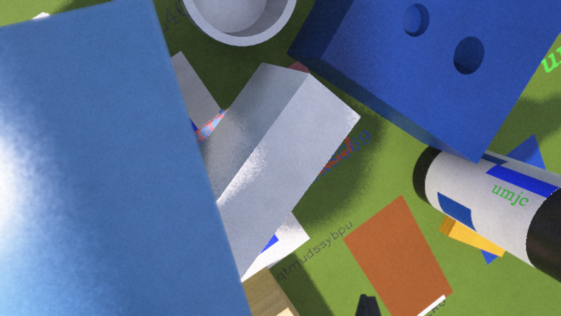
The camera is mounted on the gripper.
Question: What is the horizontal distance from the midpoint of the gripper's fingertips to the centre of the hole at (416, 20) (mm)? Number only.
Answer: 145

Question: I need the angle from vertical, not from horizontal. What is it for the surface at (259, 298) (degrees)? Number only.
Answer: 0

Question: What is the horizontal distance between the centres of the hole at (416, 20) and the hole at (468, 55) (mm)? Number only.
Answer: 40

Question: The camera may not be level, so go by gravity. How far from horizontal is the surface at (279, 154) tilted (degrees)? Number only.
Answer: 0

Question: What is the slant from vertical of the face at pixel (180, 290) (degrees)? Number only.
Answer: 90

